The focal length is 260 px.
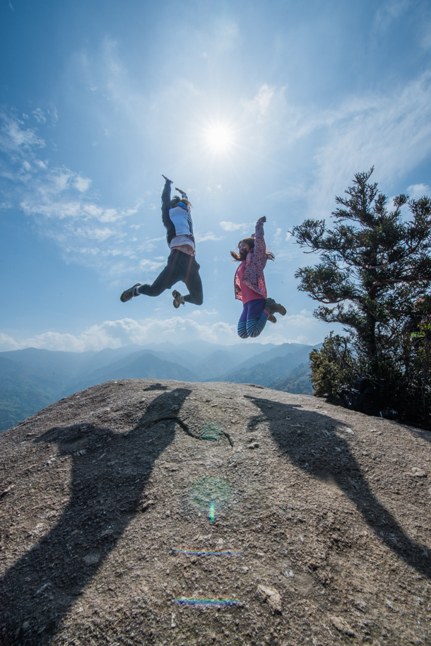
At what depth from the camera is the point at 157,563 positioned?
1.90 metres

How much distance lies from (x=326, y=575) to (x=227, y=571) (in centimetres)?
67

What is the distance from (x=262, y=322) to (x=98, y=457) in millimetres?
4145

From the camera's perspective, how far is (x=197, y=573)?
5.89 feet

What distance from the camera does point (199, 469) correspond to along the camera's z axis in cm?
279

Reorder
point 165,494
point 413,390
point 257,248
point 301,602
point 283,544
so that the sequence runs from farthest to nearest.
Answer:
point 257,248
point 413,390
point 165,494
point 283,544
point 301,602

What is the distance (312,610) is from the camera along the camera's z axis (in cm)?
158

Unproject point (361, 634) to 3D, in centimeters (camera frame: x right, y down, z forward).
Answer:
(81, 174, 146)

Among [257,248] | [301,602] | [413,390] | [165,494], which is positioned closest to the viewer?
[301,602]

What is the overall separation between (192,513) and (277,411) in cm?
221

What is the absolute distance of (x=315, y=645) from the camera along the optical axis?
1409 mm

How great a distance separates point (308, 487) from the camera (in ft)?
8.27

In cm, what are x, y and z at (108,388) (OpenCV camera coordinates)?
(-238, 145, 578)

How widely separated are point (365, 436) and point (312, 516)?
1700 millimetres

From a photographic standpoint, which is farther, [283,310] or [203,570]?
[283,310]

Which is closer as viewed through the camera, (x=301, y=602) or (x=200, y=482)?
(x=301, y=602)

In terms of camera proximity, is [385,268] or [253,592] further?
[385,268]

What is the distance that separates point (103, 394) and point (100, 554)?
11.9ft

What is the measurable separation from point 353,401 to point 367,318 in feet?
7.55

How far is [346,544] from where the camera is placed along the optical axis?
6.59 ft

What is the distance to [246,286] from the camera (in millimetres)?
6328

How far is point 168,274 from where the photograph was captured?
6172 mm

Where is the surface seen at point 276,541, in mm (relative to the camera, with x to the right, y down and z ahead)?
(466, 1664, 1986)
